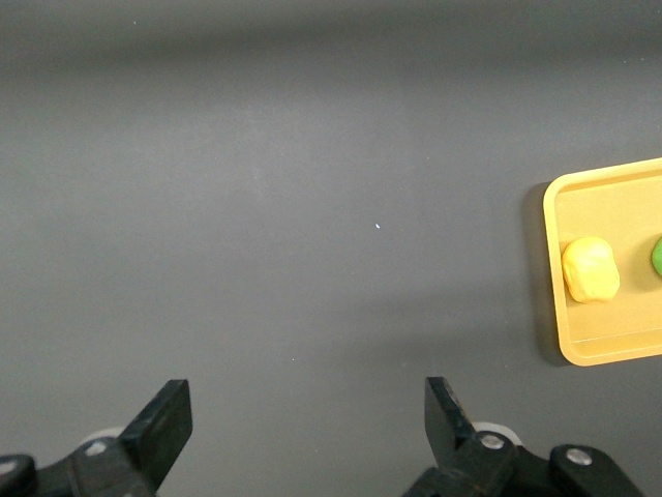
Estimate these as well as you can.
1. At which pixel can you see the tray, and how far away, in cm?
(579, 347), 55.7cm
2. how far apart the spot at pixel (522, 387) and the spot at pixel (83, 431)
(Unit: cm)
65.0
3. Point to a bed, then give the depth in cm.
Not visible
